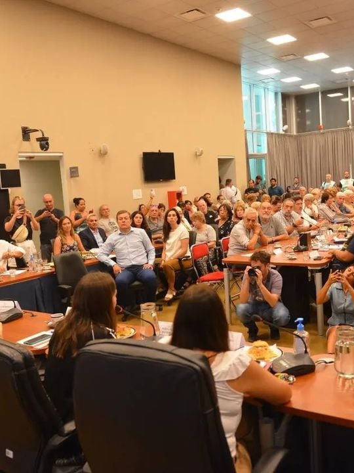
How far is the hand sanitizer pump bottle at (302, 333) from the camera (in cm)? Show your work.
Edge pixels: (301, 317), (301, 353)
True size ≈ 18.5 cm
Size in pixels = 353 - 317 = 36 px
Focal length ≈ 480 px
Depth = focal length × true size / size in pixels = 480 × 18.5 / 36 = 246.7 cm
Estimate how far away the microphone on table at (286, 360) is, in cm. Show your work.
Edge pixels: (253, 315), (314, 370)
True size ≈ 40.1 cm
Size in pixels = √((314 - 253)² + (370 - 315)²) = 82 px
Depth = focal length × true size / size in pixels = 480 × 40.1 / 82 = 234.7 cm
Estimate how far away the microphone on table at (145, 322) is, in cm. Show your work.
Edge pixels: (116, 326), (158, 326)
True size ≈ 25.1 cm
Size in pixels = 158 - 116 = 42 px
Depth = focal length × true size / size in pixels = 480 × 25.1 / 42 = 286.9 cm
